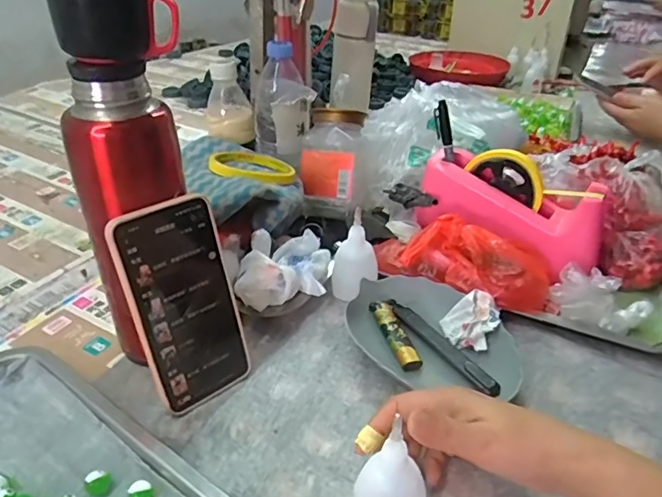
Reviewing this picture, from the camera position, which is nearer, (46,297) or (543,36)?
(46,297)

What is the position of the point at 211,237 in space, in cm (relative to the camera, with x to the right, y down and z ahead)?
(-9.1, -0.9, 39.2)

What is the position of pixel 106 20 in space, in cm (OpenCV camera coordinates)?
(-14.0, -14.3, 32.1)

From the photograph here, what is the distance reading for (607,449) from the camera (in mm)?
305

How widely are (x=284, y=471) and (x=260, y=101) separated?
0.451 m

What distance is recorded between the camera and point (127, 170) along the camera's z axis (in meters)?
0.362

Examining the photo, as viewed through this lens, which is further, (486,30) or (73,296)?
(486,30)

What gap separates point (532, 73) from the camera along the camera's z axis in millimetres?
1114

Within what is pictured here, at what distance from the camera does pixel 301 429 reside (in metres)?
0.395

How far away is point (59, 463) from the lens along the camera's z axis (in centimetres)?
36.1

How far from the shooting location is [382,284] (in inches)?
20.12

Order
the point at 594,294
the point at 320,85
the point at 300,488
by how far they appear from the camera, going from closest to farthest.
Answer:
1. the point at 300,488
2. the point at 594,294
3. the point at 320,85

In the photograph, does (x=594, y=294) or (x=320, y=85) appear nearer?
(x=594, y=294)

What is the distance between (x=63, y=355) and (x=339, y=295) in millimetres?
259

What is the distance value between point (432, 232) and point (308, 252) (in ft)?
0.410

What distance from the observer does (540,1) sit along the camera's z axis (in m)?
1.169

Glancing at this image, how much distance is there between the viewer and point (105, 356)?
1.494 feet

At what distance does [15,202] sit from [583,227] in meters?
0.687

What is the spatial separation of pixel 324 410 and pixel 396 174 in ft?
1.068

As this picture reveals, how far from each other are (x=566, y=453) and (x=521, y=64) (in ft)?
3.547

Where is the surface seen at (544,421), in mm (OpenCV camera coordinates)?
(131, 106, 314)

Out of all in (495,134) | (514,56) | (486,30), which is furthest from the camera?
(486,30)

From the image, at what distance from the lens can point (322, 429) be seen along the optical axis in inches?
15.63
